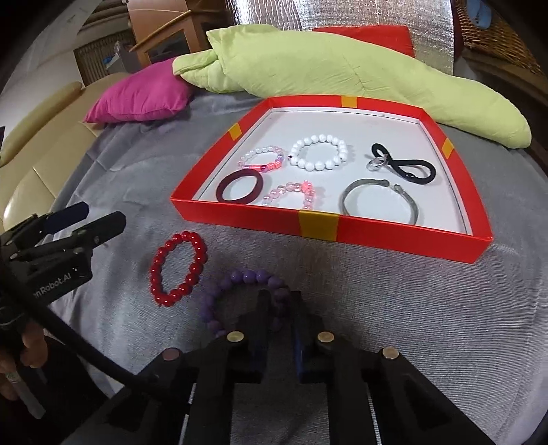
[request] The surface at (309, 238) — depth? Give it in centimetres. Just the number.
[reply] 15.3
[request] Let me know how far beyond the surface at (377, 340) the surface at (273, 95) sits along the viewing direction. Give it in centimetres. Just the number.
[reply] 25.2
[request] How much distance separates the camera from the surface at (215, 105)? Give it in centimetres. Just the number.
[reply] 44.8
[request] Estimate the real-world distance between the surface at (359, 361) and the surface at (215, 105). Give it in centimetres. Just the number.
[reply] 58.3
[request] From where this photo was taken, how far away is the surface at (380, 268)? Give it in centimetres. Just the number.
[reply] 12.8
